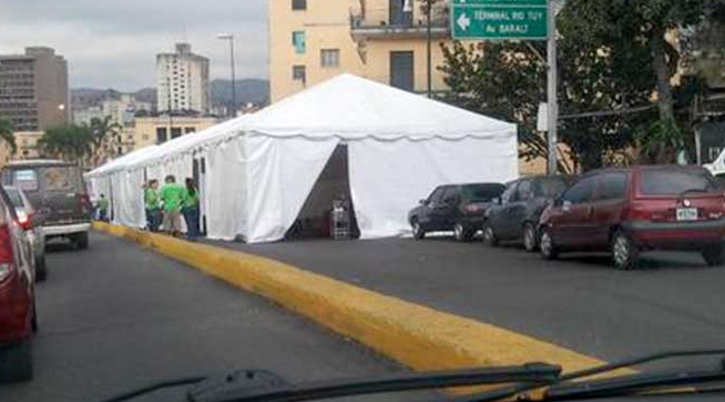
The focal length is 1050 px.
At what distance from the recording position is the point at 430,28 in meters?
47.5

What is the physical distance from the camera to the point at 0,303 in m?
7.10

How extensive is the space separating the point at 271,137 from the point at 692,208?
36.1 ft

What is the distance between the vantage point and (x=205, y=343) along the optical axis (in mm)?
9011

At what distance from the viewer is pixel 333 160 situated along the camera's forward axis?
25916 mm

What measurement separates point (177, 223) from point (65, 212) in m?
5.47

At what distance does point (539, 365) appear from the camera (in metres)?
4.00

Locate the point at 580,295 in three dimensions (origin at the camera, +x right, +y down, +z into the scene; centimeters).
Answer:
(234, 102, 1141)

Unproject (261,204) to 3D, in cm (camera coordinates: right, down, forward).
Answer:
(-221, 8, 2291)

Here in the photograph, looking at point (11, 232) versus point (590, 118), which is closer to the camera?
point (11, 232)

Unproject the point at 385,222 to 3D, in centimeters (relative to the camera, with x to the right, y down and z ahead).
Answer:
(52, 50, 2422)

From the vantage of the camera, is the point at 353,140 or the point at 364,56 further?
the point at 364,56

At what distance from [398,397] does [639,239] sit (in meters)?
10.6

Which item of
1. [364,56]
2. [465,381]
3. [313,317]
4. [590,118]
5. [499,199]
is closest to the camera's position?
[465,381]

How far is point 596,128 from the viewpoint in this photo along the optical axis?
3432 cm

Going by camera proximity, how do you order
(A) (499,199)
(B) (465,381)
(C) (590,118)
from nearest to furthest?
(B) (465,381)
(A) (499,199)
(C) (590,118)

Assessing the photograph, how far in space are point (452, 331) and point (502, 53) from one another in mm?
28504

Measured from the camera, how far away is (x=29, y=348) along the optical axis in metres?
7.61

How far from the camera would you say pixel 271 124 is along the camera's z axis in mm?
22860

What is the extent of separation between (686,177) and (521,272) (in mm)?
2516

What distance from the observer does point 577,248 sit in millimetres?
15419

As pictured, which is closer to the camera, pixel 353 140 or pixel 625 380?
pixel 625 380

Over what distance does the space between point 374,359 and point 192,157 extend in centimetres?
2050
